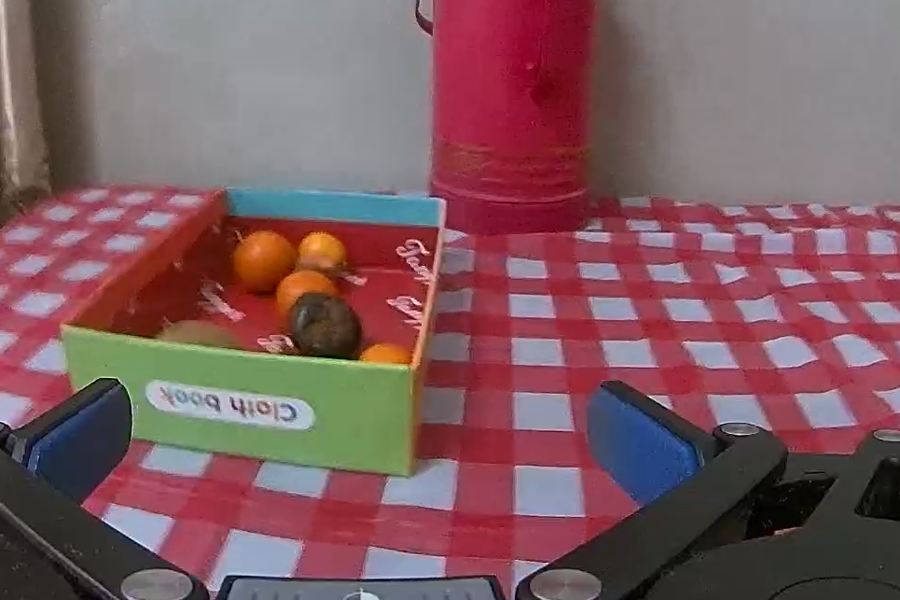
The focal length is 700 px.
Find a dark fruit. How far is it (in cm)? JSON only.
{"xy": [323, 325], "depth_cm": 37.7}
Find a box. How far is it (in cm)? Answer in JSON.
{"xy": [276, 405], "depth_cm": 29.0}
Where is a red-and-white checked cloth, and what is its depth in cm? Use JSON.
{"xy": [779, 316], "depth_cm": 41.8}
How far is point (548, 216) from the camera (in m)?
0.573
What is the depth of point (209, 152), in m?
0.773
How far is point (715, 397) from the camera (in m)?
0.337
